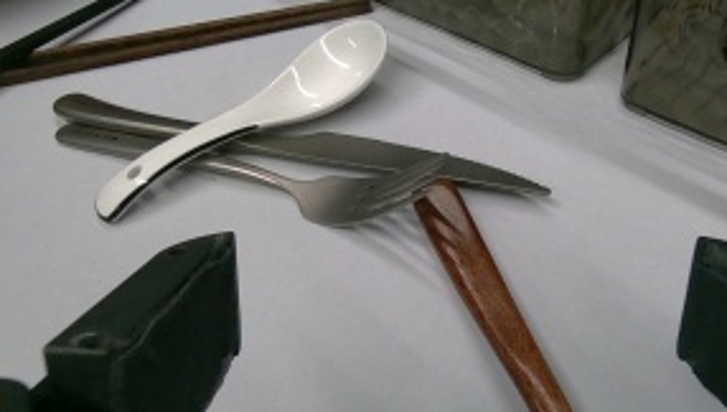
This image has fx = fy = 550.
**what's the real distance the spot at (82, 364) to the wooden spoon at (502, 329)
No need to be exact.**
4 inches

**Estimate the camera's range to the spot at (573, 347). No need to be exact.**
6 inches

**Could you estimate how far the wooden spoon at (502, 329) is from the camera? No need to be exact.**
6 inches

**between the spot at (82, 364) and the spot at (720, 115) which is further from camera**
The spot at (720, 115)

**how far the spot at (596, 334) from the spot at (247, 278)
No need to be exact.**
4 inches

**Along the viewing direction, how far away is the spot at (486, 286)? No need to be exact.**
6 inches

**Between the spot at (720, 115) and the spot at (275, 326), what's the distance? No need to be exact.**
6 inches

